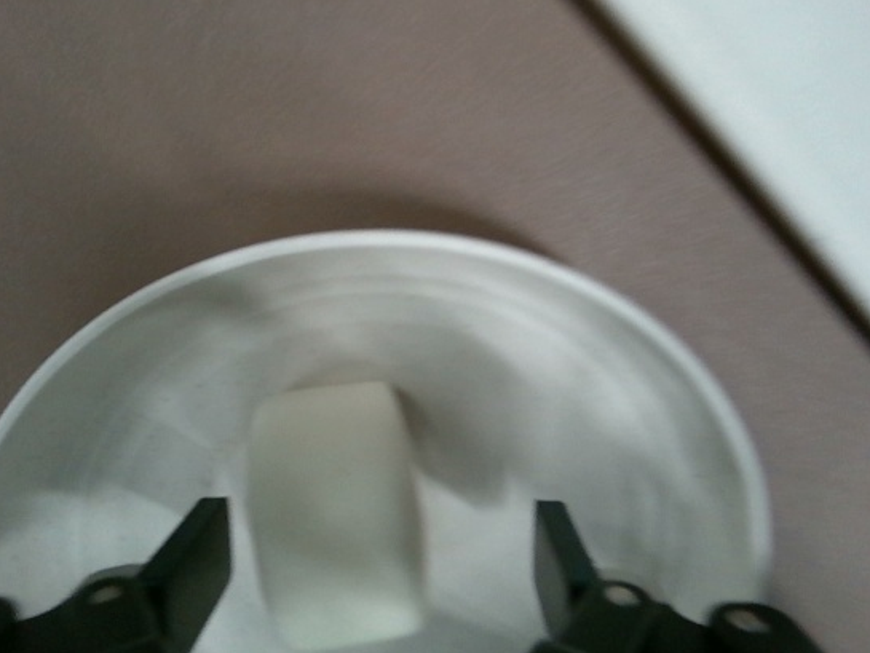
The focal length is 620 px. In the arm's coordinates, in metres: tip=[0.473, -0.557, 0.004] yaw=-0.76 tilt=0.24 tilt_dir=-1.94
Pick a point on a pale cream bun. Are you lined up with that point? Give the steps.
Pale cream bun: pixel (337, 514)
Where the gripper would land: (381, 545)
Error right in the picture ≈ -0.010 m
Error up in the picture ≈ 0.024 m
Picture right, in the arm's axes = (cos(yaw), sin(yaw)) = (cos(-0.76), sin(-0.76)) = (0.725, -0.689)
Picture up, in the arm's axes = (-sin(yaw), cos(yaw)) = (0.689, 0.725)
Move = error right × picture right + error up × picture up = -0.010 × (0.725, -0.689) + 0.024 × (0.689, 0.725) = (0.009, 0.024) m
Goal = tip + move = (0.473, -0.557) + (0.009, 0.024) = (0.482, -0.533) m
Length of the move = √(0.009² + 0.024²) = 0.026 m
Lined up (within 0.02 m)? 0.026 ≥ 0.02, so no
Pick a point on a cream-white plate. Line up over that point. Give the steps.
Cream-white plate: pixel (98, 361)
Where the gripper would land: (381, 545)
Error right in the picture ≈ -0.065 m
Error up in the picture ≈ 0.055 m
Picture right, in the arm's axes = (cos(yaw), sin(yaw)) = (cos(-0.76), sin(-0.76)) = (0.725, -0.689)
Picture up, in the arm's axes = (-sin(yaw), cos(yaw)) = (0.689, 0.725)
Move = error right × picture right + error up × picture up = -0.065 × (0.725, -0.689) + 0.055 × (0.689, 0.725) = (-0.009, 0.085) m
Goal = tip + move = (0.473, -0.557) + (-0.009, 0.085) = (0.464, -0.472) m
Length of the move = √((-0.009)² + 0.085²) = 0.085 m
Lined up already (within 0.02 m)? 0.085 ≥ 0.02, so no
